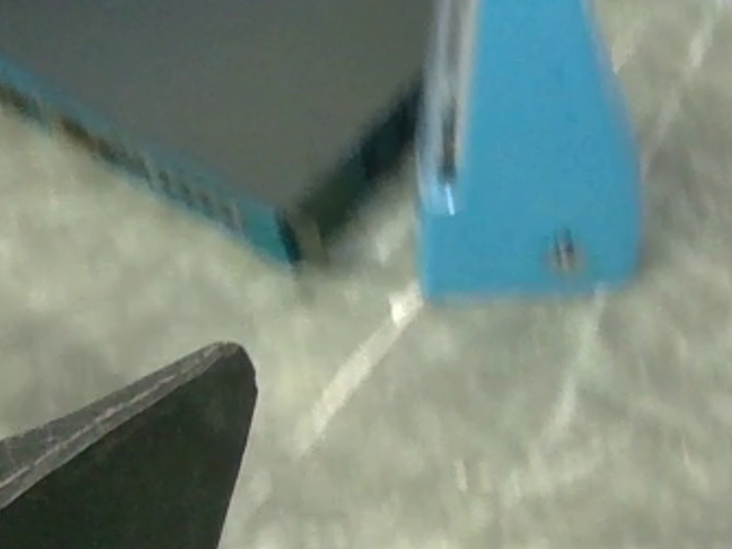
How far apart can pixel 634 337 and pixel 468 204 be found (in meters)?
0.103

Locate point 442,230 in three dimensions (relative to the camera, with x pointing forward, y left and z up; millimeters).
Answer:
(426, -35, 20)

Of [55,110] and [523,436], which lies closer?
[523,436]

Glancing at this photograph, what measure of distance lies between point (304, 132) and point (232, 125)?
37mm

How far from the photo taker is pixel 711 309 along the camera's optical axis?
434 millimetres

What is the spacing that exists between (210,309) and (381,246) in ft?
0.284

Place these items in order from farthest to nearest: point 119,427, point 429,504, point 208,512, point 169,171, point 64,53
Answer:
point 64,53 → point 169,171 → point 429,504 → point 208,512 → point 119,427

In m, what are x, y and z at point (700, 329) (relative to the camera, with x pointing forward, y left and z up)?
(0.430, -0.158, -0.026)

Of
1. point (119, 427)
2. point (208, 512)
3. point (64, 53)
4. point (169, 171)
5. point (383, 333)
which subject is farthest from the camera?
point (64, 53)

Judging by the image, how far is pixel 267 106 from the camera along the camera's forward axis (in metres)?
0.492

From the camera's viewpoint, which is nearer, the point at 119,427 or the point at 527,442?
the point at 119,427

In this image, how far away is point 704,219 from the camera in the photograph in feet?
1.525

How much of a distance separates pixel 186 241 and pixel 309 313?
0.080 meters

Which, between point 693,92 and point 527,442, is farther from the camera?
point 693,92

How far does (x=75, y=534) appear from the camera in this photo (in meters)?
0.105

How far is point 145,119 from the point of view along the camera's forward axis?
49.9cm

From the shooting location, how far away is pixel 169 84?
1.680 ft

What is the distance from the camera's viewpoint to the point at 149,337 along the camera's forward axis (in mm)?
475

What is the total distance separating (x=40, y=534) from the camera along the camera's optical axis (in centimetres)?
9.9

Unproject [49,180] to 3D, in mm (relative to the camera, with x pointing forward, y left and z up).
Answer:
(543, 163, 50)

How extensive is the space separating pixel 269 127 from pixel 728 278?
0.781ft

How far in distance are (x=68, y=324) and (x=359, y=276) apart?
0.138 m

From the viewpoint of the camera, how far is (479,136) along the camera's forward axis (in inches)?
15.10
